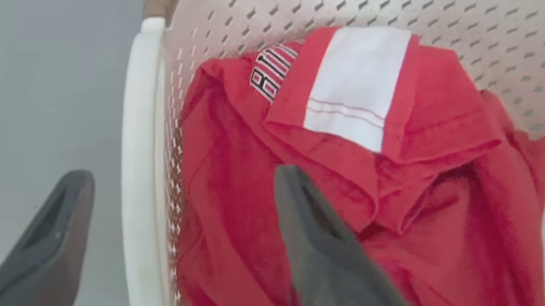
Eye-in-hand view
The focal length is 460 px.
The spot at (320, 132) — depth? Answer: Roughly 9.0 in.
quick q: the spot at (376, 117) under 20 in from the cam? Yes or no? Answer: Yes.
Which one is closer up, the spot at (77, 151) or the spot at (354, 111)? Answer: The spot at (354, 111).
Camera distance of the spot at (216, 172)? Answer: Roughly 9.7 in.
Tell me which of the spot at (61, 125) and the spot at (353, 169) sits nearer to the lens. Answer: The spot at (353, 169).
